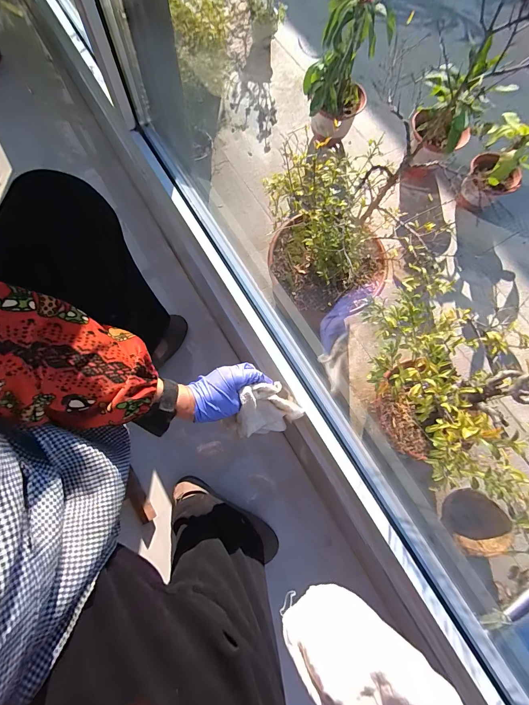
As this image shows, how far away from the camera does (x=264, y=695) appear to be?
31.5 cm

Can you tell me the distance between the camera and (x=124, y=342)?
0.42 metres

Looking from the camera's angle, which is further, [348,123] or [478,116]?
[348,123]

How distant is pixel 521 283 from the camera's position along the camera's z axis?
1250 millimetres

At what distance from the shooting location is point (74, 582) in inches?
12.64

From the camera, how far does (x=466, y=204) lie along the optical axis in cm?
129.3

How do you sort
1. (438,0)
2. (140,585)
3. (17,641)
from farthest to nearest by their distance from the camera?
(438,0), (140,585), (17,641)

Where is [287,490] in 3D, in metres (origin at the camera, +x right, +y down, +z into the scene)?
(0.082, 0.509, 1.186)

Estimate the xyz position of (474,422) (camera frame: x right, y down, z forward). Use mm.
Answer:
(382, 126, 594)

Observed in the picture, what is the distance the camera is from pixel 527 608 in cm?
89.0

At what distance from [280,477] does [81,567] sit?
968 millimetres

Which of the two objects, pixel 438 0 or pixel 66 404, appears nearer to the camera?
pixel 66 404

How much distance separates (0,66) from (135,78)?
42.1 centimetres

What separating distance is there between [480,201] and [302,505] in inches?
53.29

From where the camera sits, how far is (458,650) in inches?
18.73

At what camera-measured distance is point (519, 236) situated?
128.6cm

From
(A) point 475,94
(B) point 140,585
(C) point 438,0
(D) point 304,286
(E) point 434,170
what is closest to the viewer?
(B) point 140,585

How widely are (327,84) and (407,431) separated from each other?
4.028 feet

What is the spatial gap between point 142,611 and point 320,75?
5.019 ft

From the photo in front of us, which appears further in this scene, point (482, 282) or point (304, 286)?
point (482, 282)

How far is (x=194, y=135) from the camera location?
1.07 m

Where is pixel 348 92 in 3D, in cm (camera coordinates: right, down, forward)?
(31.3, -98.6, 117.4)

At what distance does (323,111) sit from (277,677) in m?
1.55
